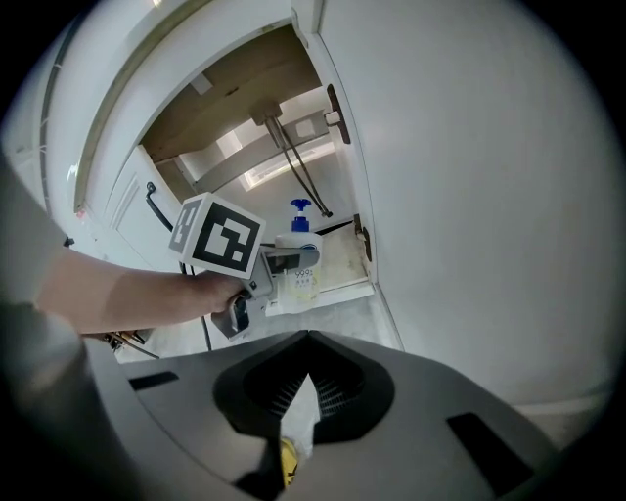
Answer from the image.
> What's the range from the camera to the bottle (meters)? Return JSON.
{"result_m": 0.245}
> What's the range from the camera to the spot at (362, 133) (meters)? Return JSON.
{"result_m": 0.099}
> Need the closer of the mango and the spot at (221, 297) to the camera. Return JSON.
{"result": null}
